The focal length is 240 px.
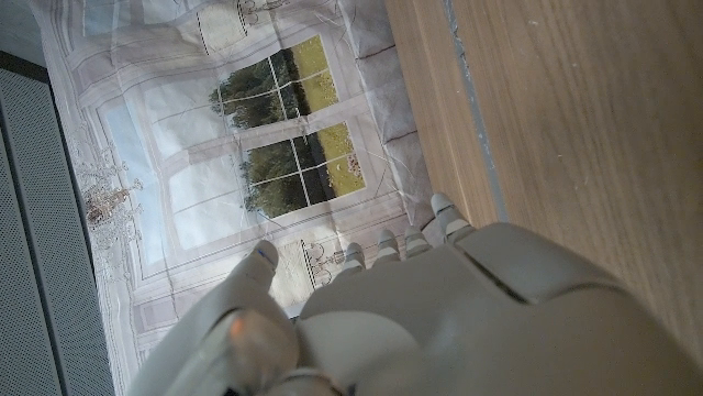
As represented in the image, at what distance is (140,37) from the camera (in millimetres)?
583

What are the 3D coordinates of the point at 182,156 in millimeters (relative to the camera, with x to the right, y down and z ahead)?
(-346, -93, 517)

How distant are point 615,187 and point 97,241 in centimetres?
90.1

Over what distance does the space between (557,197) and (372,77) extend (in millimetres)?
451

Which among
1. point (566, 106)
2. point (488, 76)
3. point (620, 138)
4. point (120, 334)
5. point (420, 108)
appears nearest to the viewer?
point (620, 138)

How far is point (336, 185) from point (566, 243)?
1.281 ft

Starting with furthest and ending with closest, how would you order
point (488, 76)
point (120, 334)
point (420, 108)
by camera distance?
1. point (120, 334)
2. point (420, 108)
3. point (488, 76)

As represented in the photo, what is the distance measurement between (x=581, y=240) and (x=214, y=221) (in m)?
0.547

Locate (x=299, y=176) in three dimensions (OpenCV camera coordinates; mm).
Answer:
(-100, -55, 521)

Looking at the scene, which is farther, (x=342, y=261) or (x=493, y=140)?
(x=342, y=261)

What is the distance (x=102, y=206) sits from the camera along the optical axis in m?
0.603

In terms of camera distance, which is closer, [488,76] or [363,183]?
[488,76]

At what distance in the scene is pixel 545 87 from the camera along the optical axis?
0.163 meters

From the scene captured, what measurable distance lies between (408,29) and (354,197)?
0.292m

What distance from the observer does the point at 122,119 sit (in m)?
0.562

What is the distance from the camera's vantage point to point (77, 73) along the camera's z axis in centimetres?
58.4

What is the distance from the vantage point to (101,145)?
58.3 centimetres

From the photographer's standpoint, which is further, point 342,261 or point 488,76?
point 342,261

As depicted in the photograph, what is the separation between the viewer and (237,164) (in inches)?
20.26

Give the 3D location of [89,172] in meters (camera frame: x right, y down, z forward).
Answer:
(-0.628, -0.073, 0.598)

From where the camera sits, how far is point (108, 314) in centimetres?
58.1

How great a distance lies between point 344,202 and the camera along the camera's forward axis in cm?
51.3

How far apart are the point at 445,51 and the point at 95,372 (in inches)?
62.02
